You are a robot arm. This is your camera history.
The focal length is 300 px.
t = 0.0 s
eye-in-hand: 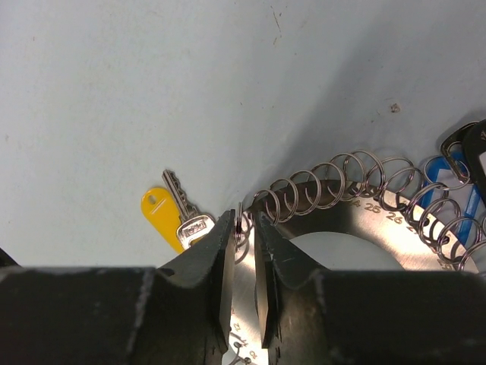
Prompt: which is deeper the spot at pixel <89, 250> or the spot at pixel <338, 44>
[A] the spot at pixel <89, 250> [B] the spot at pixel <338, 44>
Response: A

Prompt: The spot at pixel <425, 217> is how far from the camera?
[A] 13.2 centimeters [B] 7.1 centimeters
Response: A

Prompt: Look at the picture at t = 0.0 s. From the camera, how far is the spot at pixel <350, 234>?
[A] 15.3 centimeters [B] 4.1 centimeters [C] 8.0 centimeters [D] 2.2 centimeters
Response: A

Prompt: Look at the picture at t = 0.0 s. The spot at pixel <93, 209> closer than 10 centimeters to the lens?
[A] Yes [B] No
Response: B

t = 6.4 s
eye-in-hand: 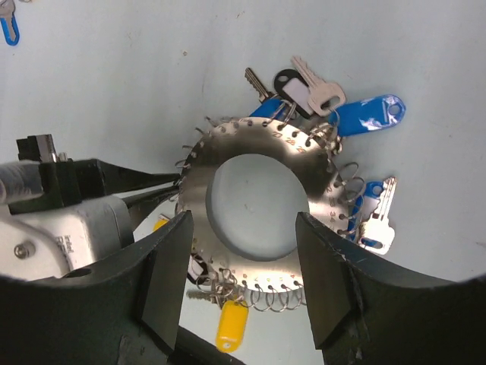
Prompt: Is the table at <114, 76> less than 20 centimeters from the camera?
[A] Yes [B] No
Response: B

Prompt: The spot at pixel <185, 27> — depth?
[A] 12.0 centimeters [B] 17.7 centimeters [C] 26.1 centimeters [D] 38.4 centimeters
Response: C

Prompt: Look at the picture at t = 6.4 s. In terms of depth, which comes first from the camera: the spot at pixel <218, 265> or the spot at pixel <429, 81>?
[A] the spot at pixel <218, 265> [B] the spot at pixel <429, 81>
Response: B

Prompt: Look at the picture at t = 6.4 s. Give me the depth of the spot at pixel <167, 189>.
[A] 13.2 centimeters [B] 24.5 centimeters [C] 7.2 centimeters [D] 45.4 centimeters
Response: B

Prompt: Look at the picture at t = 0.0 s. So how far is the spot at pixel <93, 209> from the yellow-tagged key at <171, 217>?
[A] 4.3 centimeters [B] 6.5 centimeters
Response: B

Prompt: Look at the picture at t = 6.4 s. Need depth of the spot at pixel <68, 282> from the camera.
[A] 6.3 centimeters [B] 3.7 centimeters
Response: A

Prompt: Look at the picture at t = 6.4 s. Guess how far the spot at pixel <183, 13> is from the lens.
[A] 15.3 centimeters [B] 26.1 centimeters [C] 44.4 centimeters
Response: B

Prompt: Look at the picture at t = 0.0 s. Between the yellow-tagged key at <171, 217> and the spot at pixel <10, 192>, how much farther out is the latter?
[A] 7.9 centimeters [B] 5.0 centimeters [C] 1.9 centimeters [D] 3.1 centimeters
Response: B

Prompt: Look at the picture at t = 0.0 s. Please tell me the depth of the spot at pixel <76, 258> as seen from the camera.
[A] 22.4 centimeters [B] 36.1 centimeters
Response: A

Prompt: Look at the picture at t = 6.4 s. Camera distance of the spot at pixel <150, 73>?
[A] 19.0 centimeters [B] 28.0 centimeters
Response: B

